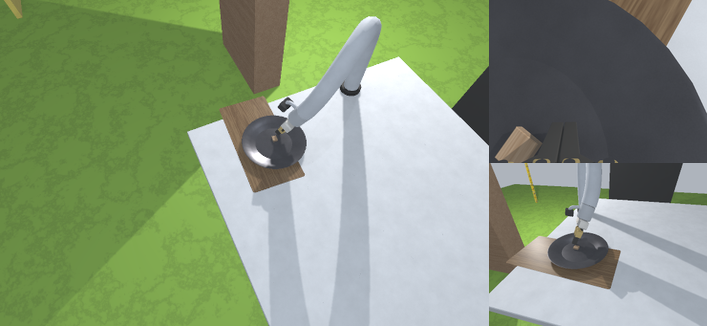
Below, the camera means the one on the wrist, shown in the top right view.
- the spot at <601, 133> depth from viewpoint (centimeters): 12.8
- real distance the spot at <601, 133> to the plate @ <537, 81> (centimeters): 5.7
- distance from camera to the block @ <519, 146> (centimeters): 12.1
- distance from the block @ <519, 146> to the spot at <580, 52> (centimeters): 7.2
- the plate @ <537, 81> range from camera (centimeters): 14.0
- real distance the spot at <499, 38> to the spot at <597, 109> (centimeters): 9.1
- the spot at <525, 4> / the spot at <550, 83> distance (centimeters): 6.0
